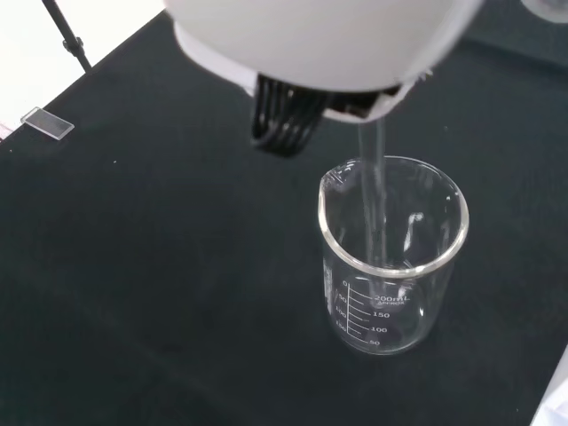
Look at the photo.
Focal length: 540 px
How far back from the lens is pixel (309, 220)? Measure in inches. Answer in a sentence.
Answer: Pixel (309, 220) is at a depth of 14.6 inches.
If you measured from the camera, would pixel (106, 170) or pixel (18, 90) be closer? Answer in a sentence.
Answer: From the camera's viewpoint, the closer of pixel (106, 170) and pixel (18, 90) is pixel (106, 170).
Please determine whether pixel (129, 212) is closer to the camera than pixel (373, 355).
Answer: No.
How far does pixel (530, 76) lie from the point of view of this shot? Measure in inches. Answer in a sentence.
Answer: The camera is separated from pixel (530, 76) by 17.1 inches.
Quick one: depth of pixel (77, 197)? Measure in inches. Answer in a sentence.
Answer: The depth of pixel (77, 197) is 15.8 inches.
